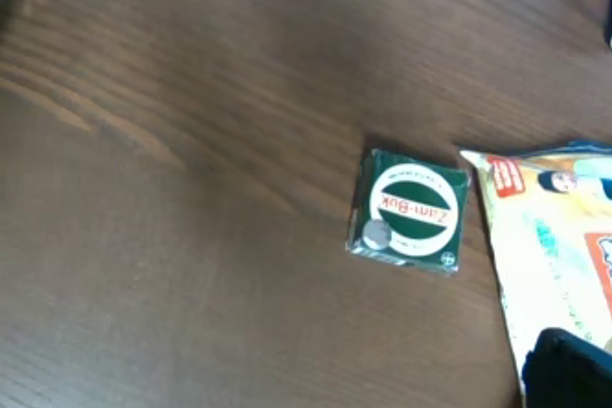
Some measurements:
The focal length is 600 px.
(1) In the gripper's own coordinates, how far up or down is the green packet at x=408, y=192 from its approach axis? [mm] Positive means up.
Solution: -106
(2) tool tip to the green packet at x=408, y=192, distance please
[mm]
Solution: 285
